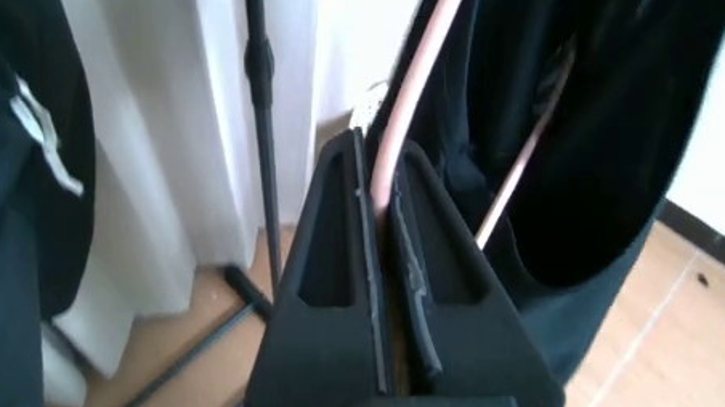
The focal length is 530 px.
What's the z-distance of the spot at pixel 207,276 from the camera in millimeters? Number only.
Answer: 1312
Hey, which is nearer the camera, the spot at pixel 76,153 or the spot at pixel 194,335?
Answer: spot at pixel 76,153
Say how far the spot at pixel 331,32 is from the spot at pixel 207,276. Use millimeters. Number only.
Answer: 719
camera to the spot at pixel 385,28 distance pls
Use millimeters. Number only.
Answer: 995
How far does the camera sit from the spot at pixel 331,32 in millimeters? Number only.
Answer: 900
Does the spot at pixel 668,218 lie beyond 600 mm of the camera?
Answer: Yes
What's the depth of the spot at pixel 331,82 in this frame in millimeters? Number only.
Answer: 990
